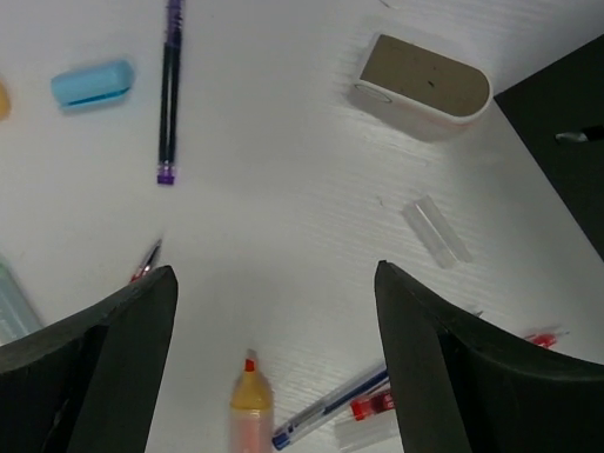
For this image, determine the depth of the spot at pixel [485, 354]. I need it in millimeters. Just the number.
78

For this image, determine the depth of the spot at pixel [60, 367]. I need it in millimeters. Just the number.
77

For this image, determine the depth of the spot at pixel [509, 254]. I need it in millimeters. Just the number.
250

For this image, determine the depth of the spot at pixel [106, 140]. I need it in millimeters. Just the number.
261

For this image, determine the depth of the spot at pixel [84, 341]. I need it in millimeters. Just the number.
87

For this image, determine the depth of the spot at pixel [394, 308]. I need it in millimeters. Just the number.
126

